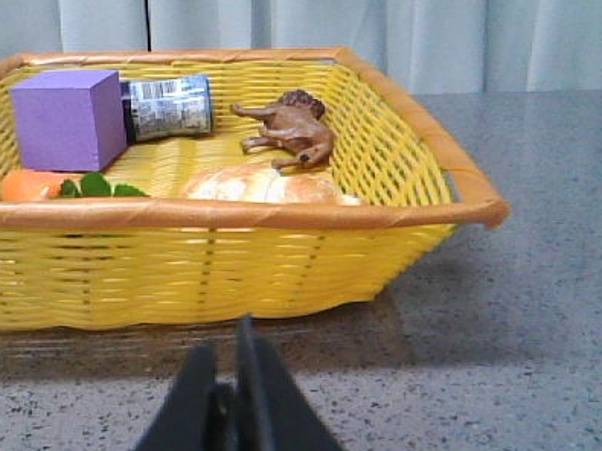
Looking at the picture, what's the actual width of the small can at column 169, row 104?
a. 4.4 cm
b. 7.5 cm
a
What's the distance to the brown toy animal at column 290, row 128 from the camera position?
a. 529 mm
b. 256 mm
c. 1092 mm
a
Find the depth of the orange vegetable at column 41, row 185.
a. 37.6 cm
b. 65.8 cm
a
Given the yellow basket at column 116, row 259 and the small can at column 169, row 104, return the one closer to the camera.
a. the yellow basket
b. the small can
a
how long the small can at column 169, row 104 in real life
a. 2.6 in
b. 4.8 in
a
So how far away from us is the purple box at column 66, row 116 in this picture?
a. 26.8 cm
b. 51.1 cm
b
